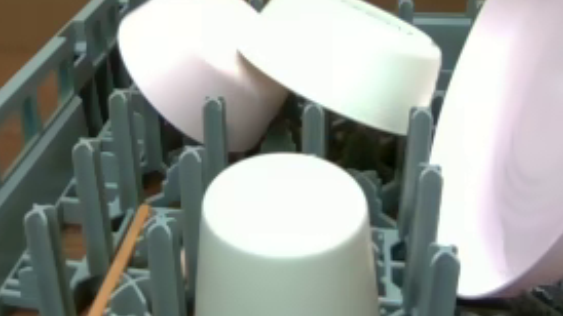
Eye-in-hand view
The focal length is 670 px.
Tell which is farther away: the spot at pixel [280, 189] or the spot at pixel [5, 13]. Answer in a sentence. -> The farther one is the spot at pixel [5, 13].
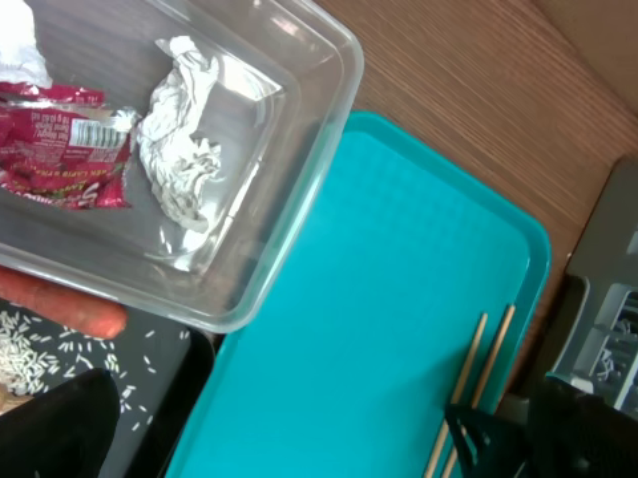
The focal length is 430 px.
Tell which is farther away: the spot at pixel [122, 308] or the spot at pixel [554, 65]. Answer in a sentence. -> The farther one is the spot at pixel [554, 65].
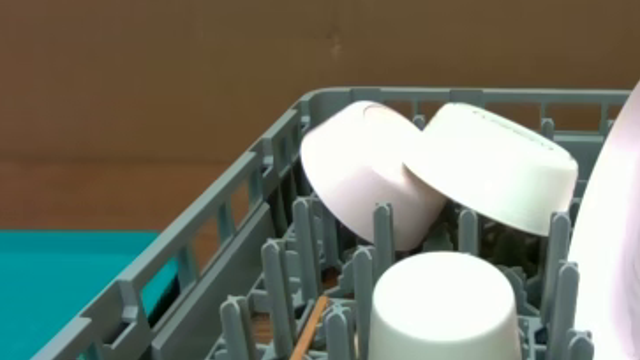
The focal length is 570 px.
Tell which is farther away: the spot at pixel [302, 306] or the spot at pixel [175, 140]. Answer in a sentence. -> The farther one is the spot at pixel [175, 140].
